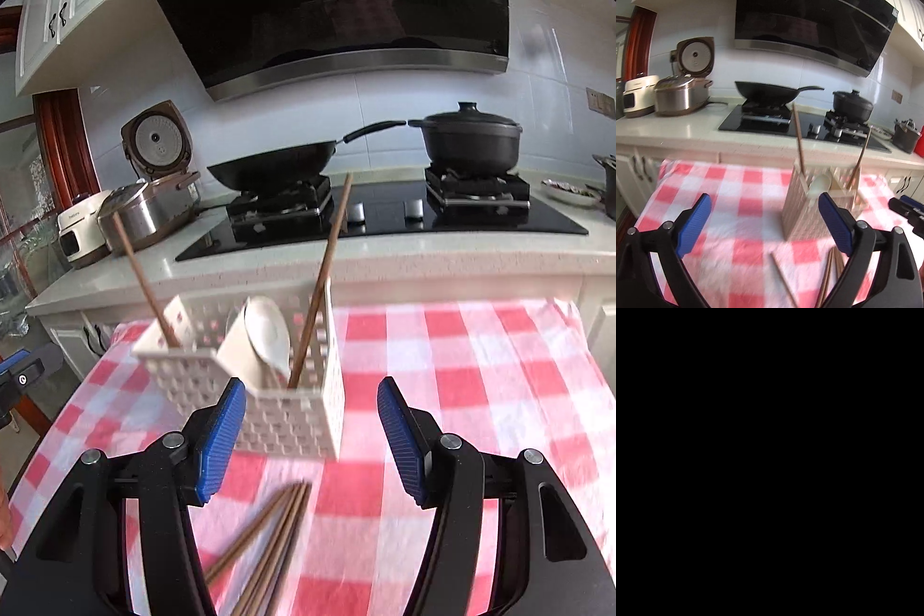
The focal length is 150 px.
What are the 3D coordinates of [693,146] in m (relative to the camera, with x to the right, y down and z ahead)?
(-0.230, -0.024, 0.396)

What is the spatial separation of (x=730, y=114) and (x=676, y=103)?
0.843ft

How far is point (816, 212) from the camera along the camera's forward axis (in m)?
0.202

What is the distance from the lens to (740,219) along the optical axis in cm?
28.9

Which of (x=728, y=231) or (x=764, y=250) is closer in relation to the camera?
(x=764, y=250)

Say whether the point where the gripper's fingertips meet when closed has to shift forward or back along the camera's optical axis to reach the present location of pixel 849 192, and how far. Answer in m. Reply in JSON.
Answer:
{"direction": "forward", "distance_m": 0.057}

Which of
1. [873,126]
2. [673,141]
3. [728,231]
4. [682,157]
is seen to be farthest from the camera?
[873,126]

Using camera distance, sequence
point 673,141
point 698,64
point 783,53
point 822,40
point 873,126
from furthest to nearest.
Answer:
1. point 873,126
2. point 783,53
3. point 698,64
4. point 822,40
5. point 673,141

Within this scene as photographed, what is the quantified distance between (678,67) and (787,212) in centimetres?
98.5

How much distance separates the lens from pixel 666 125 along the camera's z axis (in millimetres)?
467

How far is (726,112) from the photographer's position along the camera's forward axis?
663 mm

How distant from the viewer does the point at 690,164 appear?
1.392 ft

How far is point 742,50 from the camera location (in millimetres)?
739

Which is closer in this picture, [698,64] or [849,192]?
[849,192]

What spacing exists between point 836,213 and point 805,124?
1.933ft

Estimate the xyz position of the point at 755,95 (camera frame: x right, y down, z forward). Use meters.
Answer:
(-0.056, -0.237, 0.560)

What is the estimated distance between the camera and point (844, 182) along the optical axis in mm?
276

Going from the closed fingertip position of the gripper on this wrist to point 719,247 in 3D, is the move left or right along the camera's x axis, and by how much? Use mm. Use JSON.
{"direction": "left", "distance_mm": 87}

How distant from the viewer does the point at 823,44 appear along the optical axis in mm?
623

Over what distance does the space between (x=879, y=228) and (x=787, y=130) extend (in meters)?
0.451

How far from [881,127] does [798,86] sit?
82.3 cm

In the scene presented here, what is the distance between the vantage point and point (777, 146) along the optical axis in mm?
413

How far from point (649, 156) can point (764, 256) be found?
1.746 feet

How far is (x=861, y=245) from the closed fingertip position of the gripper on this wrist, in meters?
0.093

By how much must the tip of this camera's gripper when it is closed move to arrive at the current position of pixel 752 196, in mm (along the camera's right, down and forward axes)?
(-40, 70, 223)

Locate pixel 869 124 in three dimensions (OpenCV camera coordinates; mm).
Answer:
(832, -247, 996)
